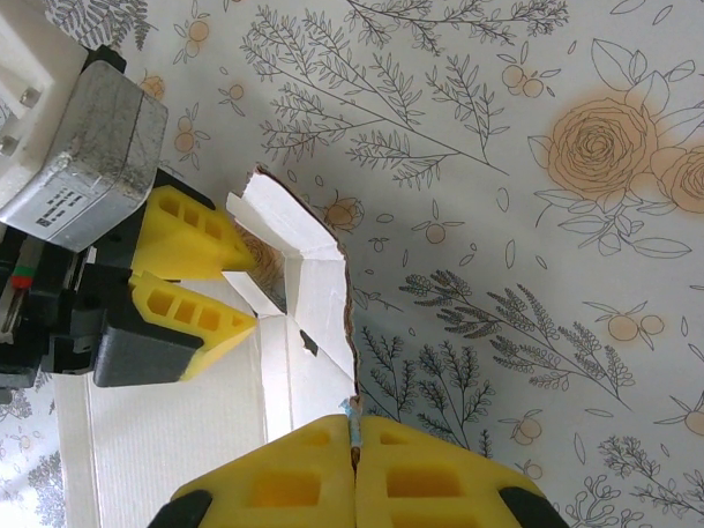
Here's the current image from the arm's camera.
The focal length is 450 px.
Measured from the camera, the closer of the spot at (166, 363) and the spot at (467, 467) is the spot at (467, 467).
A string stretched from the spot at (195, 467) to the spot at (545, 81) would measure 27.7cm.
The range from the camera to the spot at (13, 114) is 13.6cm.
Measured in 3D, the distance from the spot at (388, 270) to the spot at (166, 363) is 10.8cm.
In this image, the depth of the spot at (388, 270) is roughly 22.3cm.
The estimated depth of the spot at (104, 254) from the camera is 18.9cm.
The camera sees the spot at (195, 467) at a depth of 26.6cm.
